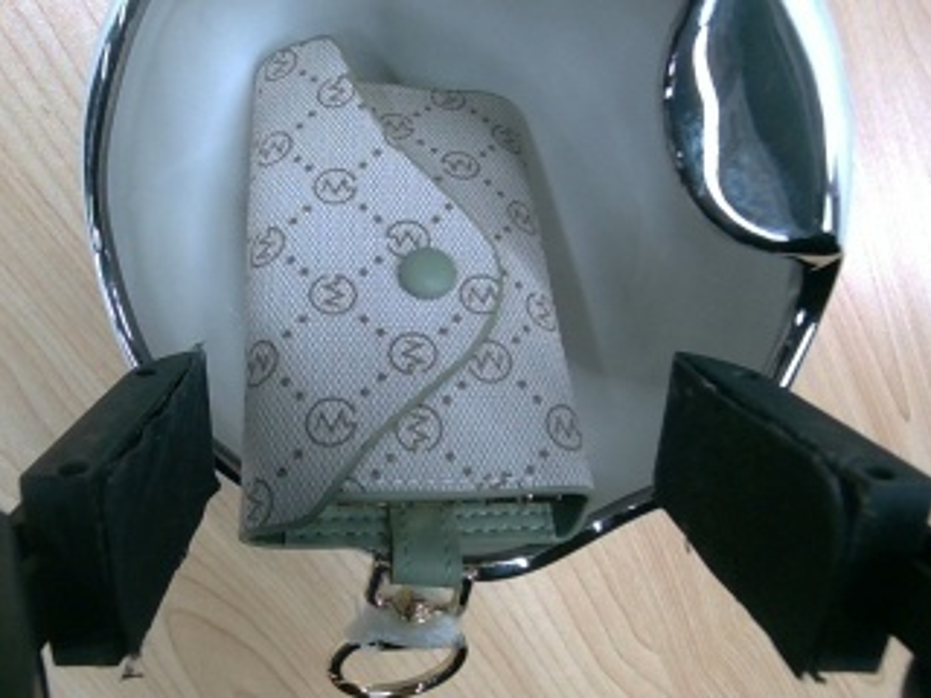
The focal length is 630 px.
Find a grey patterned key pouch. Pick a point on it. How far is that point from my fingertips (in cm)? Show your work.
Where the fingertips would meet: at (430, 385), depth ≈ 11.2 cm
Grey patterned key pouch: at (417, 460), depth ≈ 10.7 cm
Ahead = object depth − fingertip depth = 10.7 − 11.2 = -0.5 cm
Right of the fingertips ≈ -0.3 cm
Down from the fingertips ≈ 1.2 cm
Distance = √(ahead² + right² + down²) = √((-0.5)² + (-0.3)² + 1.2²) = 1.3 cm
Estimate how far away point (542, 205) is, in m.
0.149
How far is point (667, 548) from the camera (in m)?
0.244
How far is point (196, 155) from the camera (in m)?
0.131
